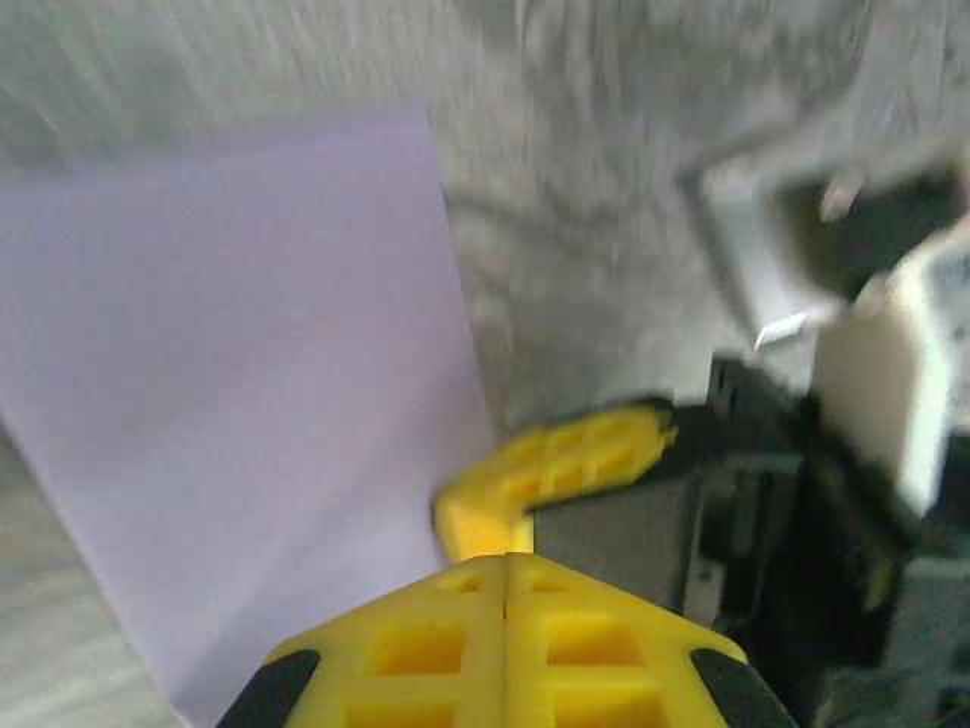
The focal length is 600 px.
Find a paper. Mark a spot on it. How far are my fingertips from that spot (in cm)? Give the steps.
Where the fingertips would meet: at (500, 588), depth ≈ 9.3 cm
Paper: at (240, 387), depth ≈ 12.3 cm
Ahead = object depth - fingertip depth = 12.3 - 9.3 = 3.0 cm
Right of the fingertips ≈ -5.4 cm
Down from the fingertips ≈ -3.0 cm
Total distance = √(ahead² + right² + down²) = √(3.0² + (-5.4)² + (-3.0)²) = 6.9 cm
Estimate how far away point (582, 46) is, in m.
0.172
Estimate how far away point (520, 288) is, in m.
0.172
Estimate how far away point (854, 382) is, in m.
0.125
